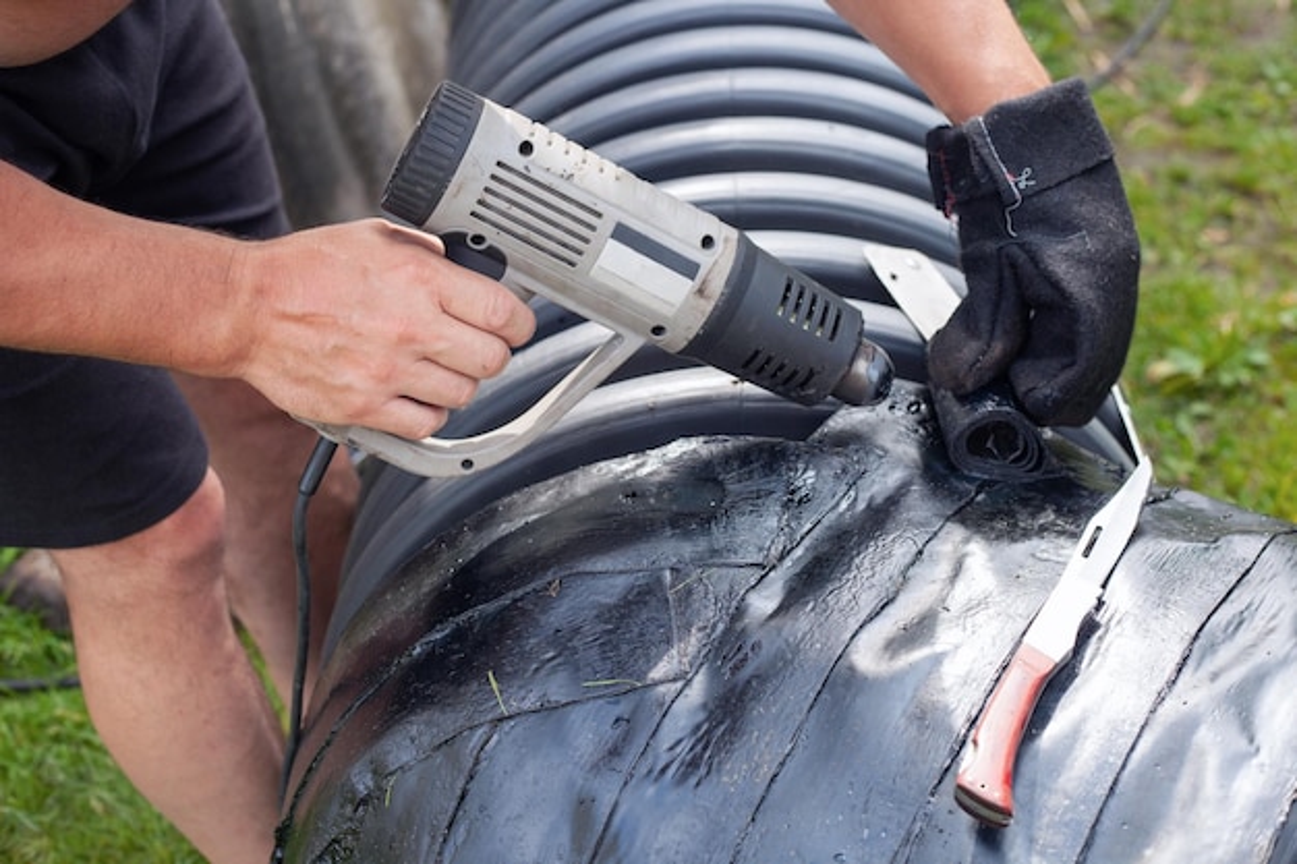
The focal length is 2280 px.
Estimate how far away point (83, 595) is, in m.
1.272
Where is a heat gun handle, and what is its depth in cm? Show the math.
Pixel: (494, 438)
Opposite edges: (328, 438), (643, 342)
Span in pixels = √((643 − 328)² + (438 − 342)²) = 329 px
Actual span ≈ 15.7 cm
Depth = focal length × actual span ÷ span in pixels = 2280 × 15.7 ÷ 329 = 108.8 cm
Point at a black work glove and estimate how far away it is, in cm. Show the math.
Pixel: (1036, 253)
Opposite edges: (1028, 96), (1045, 423)
Span in pixels = √((1045 − 1028)² + (423 − 96)²) = 327 px
Actual span ≈ 15.9 cm
Depth = focal length × actual span ÷ span in pixels = 2280 × 15.9 ÷ 327 = 110.9 cm
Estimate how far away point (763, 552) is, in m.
1.021
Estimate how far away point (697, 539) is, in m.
1.033
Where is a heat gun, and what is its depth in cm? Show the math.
Pixel: (608, 274)
Opposite edges: (388, 191), (889, 378)
Span in pixels = √((889 − 388)² + (378 − 191)²) = 535 px
Actual span ≈ 24.8 cm
Depth = focal length × actual span ÷ span in pixels = 2280 × 24.8 ÷ 535 = 105.7 cm
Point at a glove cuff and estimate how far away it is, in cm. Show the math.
Pixel: (1018, 148)
Opposite edges: (929, 177), (1099, 119)
Span in pixels = √((1099 − 929)² + (177 − 119)²) = 180 px
Actual span ≈ 8.7 cm
Depth = focal length × actual span ÷ span in pixels = 2280 × 8.7 ÷ 180 = 110.2 cm
